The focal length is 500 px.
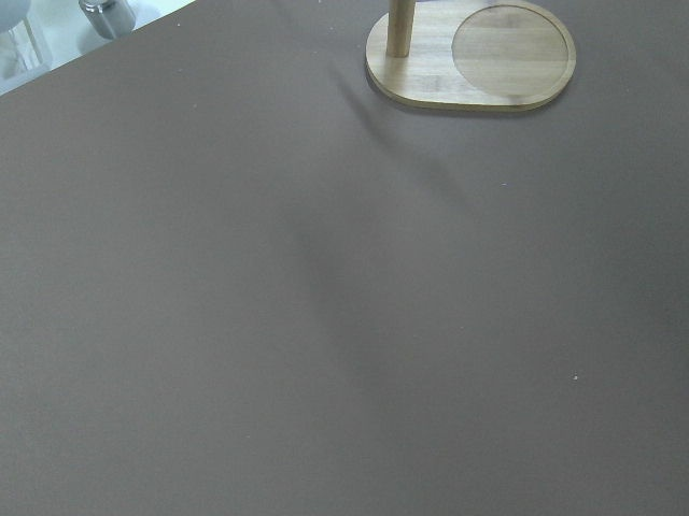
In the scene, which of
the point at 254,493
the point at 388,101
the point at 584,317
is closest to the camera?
the point at 254,493

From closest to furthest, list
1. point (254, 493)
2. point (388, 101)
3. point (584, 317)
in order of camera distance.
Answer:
1. point (254, 493)
2. point (584, 317)
3. point (388, 101)

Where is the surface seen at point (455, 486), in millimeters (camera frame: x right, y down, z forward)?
(90, 183, 405)

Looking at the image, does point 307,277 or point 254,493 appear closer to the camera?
point 254,493

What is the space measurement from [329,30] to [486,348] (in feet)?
1.235

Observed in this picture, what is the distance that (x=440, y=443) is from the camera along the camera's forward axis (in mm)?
416

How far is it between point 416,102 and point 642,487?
1.309ft

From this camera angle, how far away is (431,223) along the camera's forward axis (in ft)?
1.565

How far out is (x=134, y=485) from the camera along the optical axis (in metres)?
0.414

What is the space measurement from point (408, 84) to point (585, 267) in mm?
250

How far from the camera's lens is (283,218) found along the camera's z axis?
1.588 ft

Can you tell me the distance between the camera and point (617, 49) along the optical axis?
0.530 meters

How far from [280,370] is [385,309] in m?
0.108

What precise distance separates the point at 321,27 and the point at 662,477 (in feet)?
1.770

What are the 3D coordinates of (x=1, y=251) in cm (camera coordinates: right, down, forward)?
(-33.3, -1.0, 48.4)

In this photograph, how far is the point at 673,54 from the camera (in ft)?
1.727

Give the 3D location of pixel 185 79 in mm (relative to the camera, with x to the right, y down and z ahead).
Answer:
(-171, -196, 538)

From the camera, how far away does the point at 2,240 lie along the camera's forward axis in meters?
0.487

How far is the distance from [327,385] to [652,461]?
0.273 metres

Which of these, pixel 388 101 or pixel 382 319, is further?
pixel 388 101

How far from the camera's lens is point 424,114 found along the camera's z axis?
1.687 ft

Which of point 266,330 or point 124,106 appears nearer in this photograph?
point 266,330

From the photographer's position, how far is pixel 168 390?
1.434 feet
